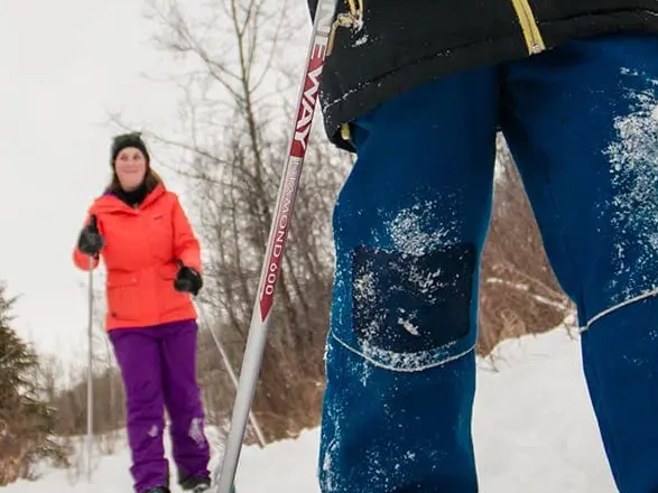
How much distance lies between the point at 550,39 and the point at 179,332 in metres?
4.24

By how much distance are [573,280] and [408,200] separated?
0.96 feet

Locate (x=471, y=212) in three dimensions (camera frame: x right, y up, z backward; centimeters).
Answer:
(24, 6, -156)

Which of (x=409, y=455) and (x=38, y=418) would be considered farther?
(x=38, y=418)

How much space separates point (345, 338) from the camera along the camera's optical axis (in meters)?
1.61

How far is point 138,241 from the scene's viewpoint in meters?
5.44

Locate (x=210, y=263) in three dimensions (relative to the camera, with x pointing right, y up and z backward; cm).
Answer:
(-223, -30, -1659)

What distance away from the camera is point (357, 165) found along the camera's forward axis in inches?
60.9

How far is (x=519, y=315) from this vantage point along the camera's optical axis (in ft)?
25.5

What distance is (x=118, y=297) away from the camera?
5322 mm

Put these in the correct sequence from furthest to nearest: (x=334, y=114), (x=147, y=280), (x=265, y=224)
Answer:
1. (x=265, y=224)
2. (x=147, y=280)
3. (x=334, y=114)

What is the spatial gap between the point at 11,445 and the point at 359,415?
22.2 feet

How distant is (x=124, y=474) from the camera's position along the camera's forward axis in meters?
9.85

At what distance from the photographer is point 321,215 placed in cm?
1625

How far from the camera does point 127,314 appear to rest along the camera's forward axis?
5.28 meters

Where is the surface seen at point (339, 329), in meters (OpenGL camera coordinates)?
(0.01, -0.15, -1.64)

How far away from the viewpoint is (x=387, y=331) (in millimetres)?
1548

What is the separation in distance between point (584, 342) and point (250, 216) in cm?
1496

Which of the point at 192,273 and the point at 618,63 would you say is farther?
the point at 192,273

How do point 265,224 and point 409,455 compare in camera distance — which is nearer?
point 409,455

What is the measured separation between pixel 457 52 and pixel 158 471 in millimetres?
4123

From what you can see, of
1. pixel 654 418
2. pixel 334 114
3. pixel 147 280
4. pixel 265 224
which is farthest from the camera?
pixel 265 224

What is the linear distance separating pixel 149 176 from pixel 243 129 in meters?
10.5
